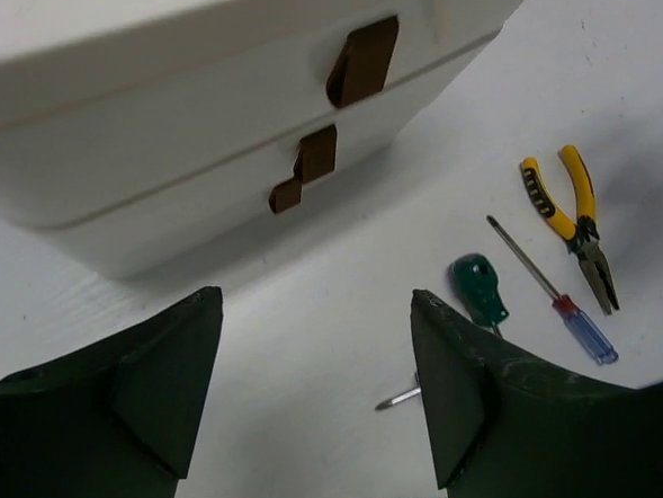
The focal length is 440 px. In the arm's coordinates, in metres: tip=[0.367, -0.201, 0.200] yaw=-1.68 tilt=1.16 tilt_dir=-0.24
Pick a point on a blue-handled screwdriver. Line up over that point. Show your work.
Blue-handled screwdriver: at (578, 322)
Where the gripper would land: (252, 333)
Offset right in the image ≈ 0.287 m
Offset up in the image ≈ 0.013 m
Image right, in the arm's axes = (cos(yaw), sin(yaw)) = (cos(-1.68), sin(-1.68)) = (-0.109, -0.994)
Image up, in the arm's axes = (-sin(yaw), cos(yaw)) = (0.994, -0.109)
Move = offset right × image right + offset up × image up = 0.287 × (-0.109, -0.994) + 0.013 × (0.994, -0.109) = (-0.018, -0.287) m
Target = tip + move = (0.367, -0.201) + (-0.018, -0.287) = (0.349, -0.488) m
Length of the move = √((-0.018)² + (-0.287)²) = 0.288 m
Lined up before the move (within 0.02 m)? 0.288 ≥ 0.02, so no
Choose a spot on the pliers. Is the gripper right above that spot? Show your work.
Pliers: at (580, 236)
Where the gripper would land: (252, 333)
Offset right in the image ≈ 0.298 m
Offset up in the image ≈ 0.094 m
Image right, in the arm's axes = (cos(yaw), sin(yaw)) = (cos(-1.68), sin(-1.68)) = (-0.109, -0.994)
Image up, in the arm's axes = (-sin(yaw), cos(yaw)) = (0.994, -0.109)
Move = offset right × image right + offset up × image up = 0.298 × (-0.109, -0.994) + 0.094 × (0.994, -0.109) = (0.061, -0.306) m
Target = tip + move = (0.367, -0.201) + (0.061, -0.306) = (0.428, -0.507) m
Length of the move = √(0.061² + (-0.306)²) = 0.312 m
Lined up (within 0.02 m)? 0.312 ≥ 0.02, so no
